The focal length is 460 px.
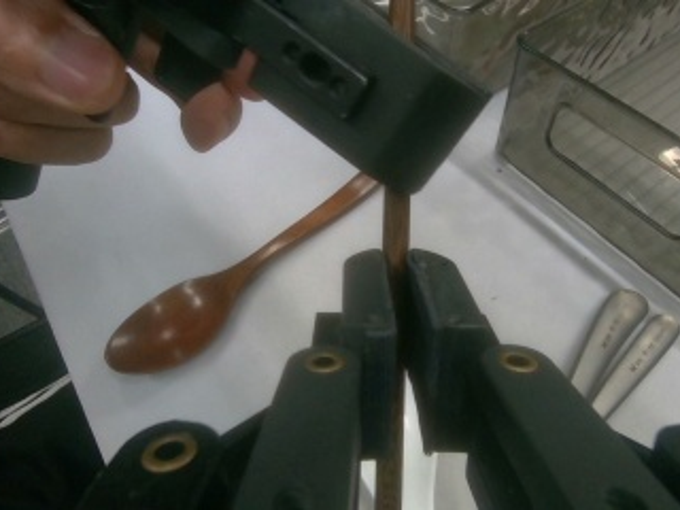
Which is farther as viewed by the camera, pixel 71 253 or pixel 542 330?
pixel 71 253

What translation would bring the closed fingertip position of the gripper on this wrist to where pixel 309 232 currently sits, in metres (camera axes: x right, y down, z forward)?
(-0.029, -0.019, 0.148)

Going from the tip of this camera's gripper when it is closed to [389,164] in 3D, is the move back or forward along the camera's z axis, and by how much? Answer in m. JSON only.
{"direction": "back", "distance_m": 0.028}

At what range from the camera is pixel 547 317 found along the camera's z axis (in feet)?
0.74

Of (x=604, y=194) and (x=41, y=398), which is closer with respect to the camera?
(x=604, y=194)

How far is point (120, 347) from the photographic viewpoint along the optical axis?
0.22 meters

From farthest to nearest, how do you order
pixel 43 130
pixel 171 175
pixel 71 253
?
pixel 171 175 > pixel 71 253 > pixel 43 130

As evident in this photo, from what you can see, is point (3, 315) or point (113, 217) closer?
point (113, 217)

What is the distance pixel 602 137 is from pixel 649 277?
0.08m

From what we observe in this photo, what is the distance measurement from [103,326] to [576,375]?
0.24 metres

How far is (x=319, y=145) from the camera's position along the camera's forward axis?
303 millimetres

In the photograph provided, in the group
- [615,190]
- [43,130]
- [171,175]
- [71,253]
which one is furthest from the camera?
[171,175]

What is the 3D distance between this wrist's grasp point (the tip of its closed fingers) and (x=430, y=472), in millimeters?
110

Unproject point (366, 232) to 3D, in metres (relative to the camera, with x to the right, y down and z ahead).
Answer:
(0.015, -0.013, 0.263)

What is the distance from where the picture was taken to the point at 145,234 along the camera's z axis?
27.9cm

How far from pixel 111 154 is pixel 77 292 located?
10.6cm

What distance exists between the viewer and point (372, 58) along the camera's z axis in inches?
3.08

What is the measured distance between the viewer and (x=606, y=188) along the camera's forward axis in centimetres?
21.8

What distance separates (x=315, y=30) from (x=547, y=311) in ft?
0.64

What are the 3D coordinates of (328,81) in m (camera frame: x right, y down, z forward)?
(-0.002, -0.031, 0.082)

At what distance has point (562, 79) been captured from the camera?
20.7 centimetres

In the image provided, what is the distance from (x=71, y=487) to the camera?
0.836 ft

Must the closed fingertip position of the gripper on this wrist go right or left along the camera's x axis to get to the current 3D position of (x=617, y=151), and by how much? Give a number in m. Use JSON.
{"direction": "right", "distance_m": 0.114}

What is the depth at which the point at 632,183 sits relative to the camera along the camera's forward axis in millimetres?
210

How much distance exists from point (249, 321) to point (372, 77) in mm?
182

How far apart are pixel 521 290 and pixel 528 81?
0.343 feet

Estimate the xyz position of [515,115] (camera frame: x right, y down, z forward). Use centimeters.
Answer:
(9.6, -7.6, 24.8)
